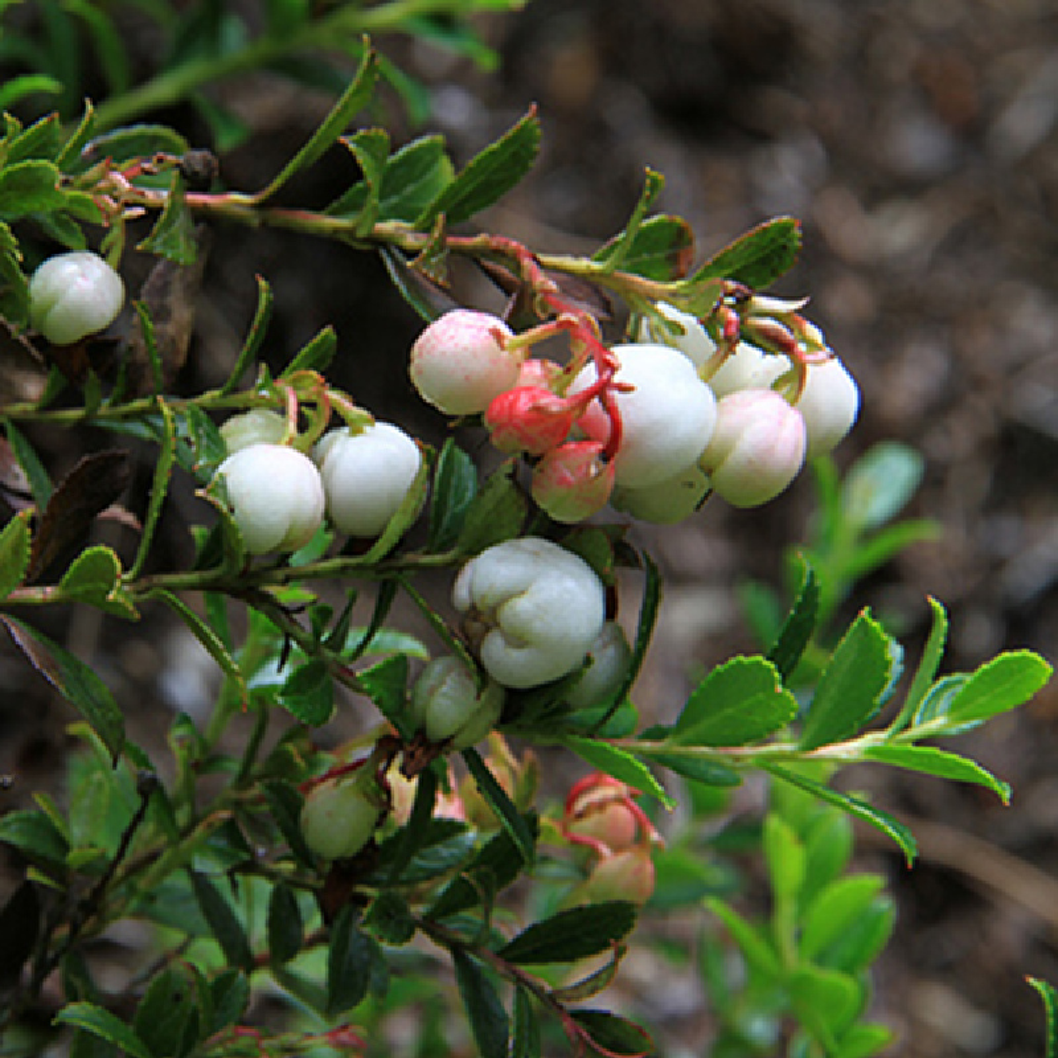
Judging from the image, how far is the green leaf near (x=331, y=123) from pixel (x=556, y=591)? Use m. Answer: 0.044 m
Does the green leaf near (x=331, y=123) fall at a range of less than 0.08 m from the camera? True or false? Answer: false
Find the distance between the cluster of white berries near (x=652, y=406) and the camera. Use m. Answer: 0.146 m
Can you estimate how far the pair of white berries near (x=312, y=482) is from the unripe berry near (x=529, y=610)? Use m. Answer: 0.019 m
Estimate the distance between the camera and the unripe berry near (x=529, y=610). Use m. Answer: 0.145 m
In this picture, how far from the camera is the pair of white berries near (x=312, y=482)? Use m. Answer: 0.150 m
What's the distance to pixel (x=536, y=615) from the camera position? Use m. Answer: 0.145 m
